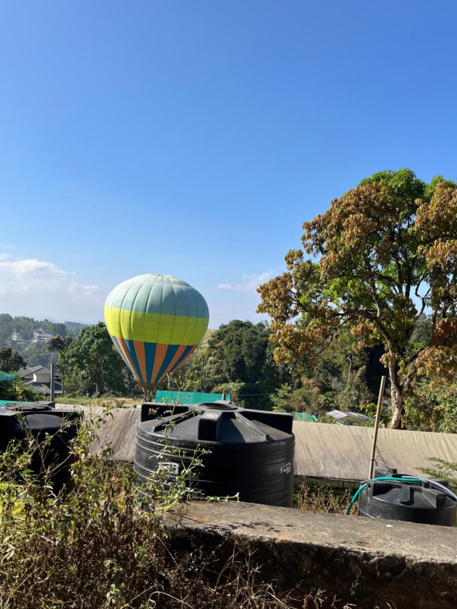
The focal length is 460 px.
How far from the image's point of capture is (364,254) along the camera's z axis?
12544 mm

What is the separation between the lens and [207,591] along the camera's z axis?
7.19 feet

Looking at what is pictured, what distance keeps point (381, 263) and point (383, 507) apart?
960 centimetres

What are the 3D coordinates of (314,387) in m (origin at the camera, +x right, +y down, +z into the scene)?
(6.55, 6.35, 35.36)

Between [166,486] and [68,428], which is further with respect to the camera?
[68,428]

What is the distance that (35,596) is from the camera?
6.56 ft

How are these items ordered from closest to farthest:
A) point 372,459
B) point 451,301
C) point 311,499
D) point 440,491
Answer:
point 440,491 < point 372,459 < point 311,499 < point 451,301

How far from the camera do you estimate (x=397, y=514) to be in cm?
374

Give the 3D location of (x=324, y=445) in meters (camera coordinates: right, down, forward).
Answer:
(1.93, 2.84, 9.21)

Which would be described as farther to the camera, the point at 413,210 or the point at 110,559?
the point at 413,210

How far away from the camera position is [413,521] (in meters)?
3.70

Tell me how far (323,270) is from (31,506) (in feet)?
36.6

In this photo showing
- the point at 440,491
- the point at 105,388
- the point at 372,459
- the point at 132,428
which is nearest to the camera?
the point at 440,491

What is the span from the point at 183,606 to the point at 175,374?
21.1 m

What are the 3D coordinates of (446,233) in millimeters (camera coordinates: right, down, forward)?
(5322, -1708, 11500)

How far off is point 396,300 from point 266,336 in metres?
33.6

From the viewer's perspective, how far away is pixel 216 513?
2520mm

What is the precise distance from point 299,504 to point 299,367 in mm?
17927

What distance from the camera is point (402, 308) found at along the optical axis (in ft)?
40.7

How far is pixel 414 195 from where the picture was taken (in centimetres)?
1340

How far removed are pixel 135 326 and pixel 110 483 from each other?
2088 cm

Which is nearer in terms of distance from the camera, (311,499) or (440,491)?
(440,491)

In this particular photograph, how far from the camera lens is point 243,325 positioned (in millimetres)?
49340
